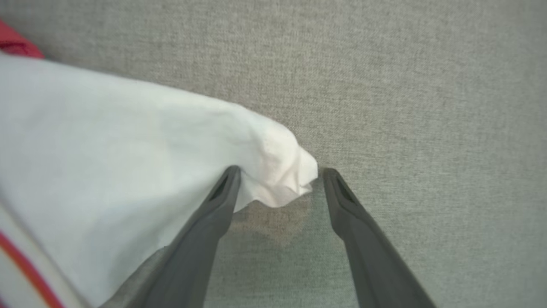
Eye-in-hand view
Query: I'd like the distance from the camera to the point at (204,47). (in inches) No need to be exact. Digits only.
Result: 3
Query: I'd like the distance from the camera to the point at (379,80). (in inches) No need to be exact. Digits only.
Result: 4
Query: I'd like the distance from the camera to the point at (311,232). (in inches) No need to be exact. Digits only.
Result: 4
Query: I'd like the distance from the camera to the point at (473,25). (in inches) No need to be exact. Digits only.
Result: 5
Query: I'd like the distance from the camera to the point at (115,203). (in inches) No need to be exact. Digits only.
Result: 3
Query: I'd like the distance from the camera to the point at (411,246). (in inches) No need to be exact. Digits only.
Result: 5
